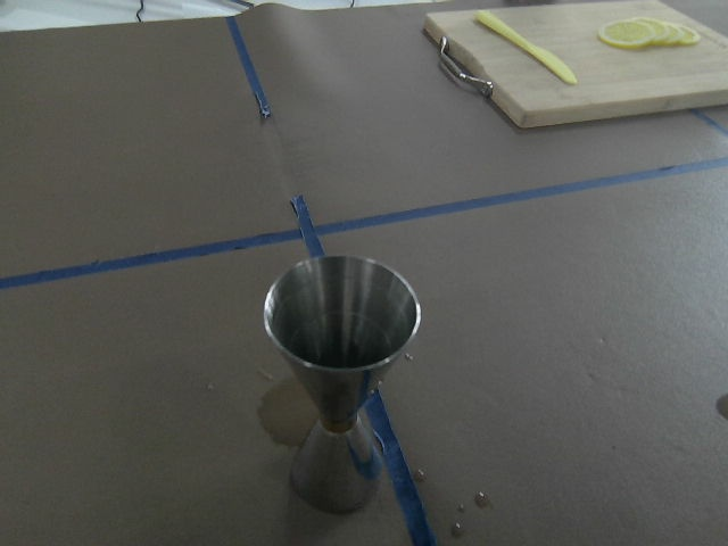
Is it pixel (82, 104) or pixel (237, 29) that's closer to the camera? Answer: pixel (82, 104)
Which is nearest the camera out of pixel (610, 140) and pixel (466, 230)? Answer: pixel (466, 230)
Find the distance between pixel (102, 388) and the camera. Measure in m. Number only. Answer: 0.27
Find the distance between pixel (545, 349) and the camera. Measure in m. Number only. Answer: 0.30
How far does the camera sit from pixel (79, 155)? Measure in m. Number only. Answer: 0.41
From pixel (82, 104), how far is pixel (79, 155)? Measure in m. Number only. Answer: 0.08
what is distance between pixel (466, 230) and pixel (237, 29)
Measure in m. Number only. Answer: 0.39
